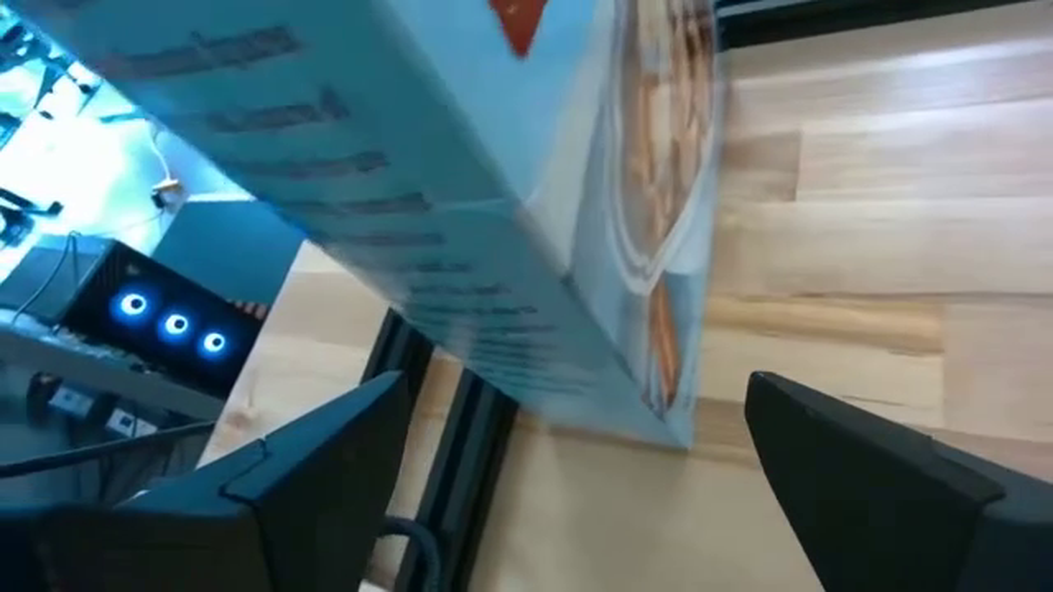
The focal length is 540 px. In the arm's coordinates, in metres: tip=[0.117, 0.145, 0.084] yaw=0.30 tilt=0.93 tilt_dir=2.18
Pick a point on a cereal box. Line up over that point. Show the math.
Cereal box: pixel (543, 214)
Spot straight below the gripper: (668, 484)
Offset right in the image ≈ 0.006 m (measured in the arm's xy plane; from this camera angle, the point appears left of the landing spot)
Offset up in the image ≈ 0.018 m
Image right, in the arm's axes = (cos(yaw), sin(yaw)) = (cos(0.30), sin(0.30)) = (0.955, 0.296)
Image up, in the arm's axes = (-sin(yaw), cos(yaw)) = (-0.296, 0.955)
Move = offset right × image right + offset up × image up = 0.006 × (0.955, 0.296) + 0.018 × (-0.296, 0.955) = (0.000, 0.019) m
Target = tip + move = (0.117, 0.145) + (0.000, 0.019) = (0.117, 0.164) m
Distance to move = √(0.000² + 0.019²) = 0.019 m
Lined up before moving (within 0.02 m)? 0.019 < 0.02, so yes
